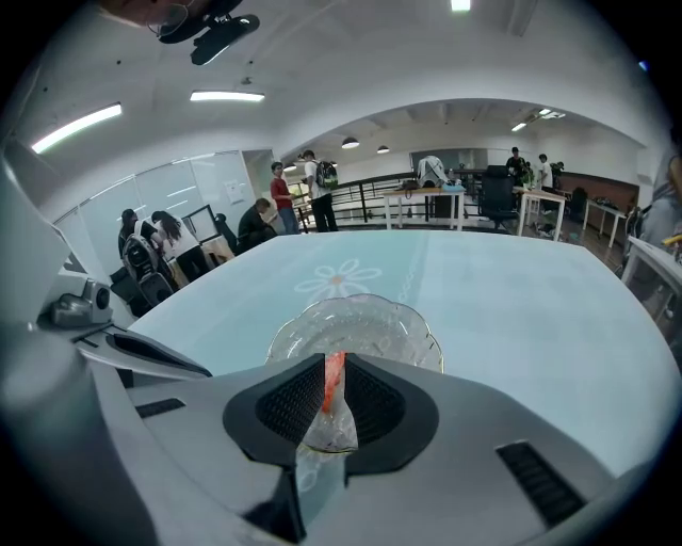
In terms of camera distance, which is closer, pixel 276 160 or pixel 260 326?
pixel 260 326

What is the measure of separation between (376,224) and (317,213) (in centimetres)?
126.4

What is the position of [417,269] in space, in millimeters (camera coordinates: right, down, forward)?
(132, -6, 262)

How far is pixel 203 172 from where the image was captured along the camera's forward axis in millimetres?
2085

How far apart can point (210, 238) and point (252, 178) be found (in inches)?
82.99

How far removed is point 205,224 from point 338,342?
238.2 cm

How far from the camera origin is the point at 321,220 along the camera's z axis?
8.449 feet

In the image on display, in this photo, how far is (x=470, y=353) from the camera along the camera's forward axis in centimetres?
11.8

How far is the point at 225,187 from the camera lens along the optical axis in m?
2.481

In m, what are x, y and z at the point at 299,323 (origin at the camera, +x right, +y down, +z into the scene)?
(-0.046, 0.058, 0.176)

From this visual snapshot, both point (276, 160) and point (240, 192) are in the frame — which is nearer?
point (240, 192)

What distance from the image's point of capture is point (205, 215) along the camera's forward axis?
1.618 metres

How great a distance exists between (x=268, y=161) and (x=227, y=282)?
4.022m

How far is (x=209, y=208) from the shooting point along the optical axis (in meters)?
1.617

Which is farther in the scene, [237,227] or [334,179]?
[237,227]

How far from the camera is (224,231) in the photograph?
2.293 meters

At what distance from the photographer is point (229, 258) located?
214.4cm

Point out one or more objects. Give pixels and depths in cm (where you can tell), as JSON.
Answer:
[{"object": "plate", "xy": [368, 309], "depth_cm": 17.2}, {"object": "shrimp", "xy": [335, 379]}]
